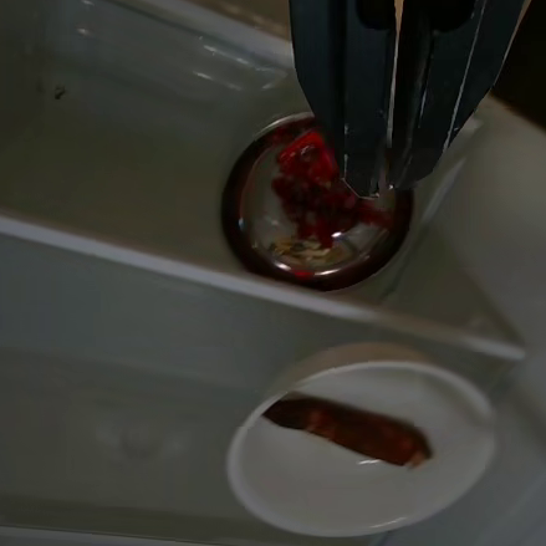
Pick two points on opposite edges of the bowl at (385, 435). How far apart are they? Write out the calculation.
Actual size ≈ 13.8 cm
Opposite edges: (228, 458), (492, 420)
Size in the image = √((492 - 228)² + (458 - 420)²) = 267 px
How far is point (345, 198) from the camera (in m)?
0.437
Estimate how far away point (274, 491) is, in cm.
27.5
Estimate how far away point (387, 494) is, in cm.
29.5
